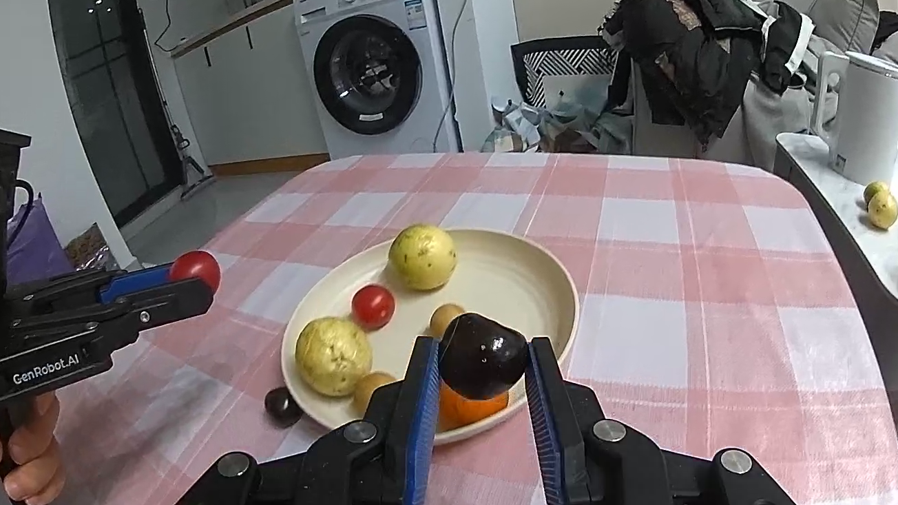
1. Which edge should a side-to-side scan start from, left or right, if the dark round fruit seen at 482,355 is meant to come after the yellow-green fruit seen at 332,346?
Left.
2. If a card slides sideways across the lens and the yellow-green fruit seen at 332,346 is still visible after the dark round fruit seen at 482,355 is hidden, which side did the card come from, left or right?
Right.
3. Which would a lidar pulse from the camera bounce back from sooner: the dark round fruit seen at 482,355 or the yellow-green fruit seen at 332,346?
The dark round fruit.
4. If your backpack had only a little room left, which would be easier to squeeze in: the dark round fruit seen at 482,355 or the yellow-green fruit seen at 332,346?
The dark round fruit.
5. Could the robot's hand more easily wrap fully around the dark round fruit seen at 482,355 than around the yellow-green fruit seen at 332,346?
Yes.
